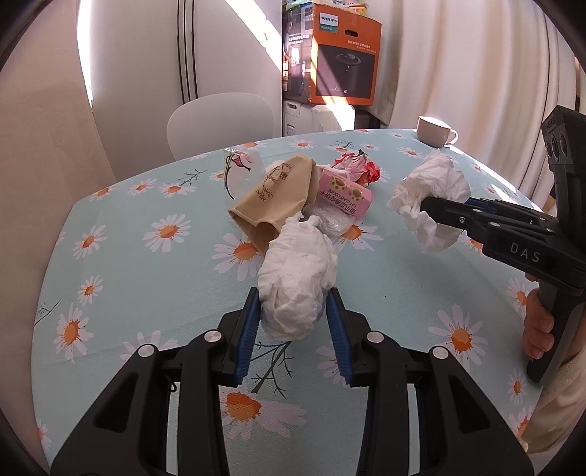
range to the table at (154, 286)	17.3 cm
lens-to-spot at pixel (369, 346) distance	7.0 cm
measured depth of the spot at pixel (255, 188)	17.8 cm
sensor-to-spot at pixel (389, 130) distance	56.3 cm
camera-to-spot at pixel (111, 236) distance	21.8 cm
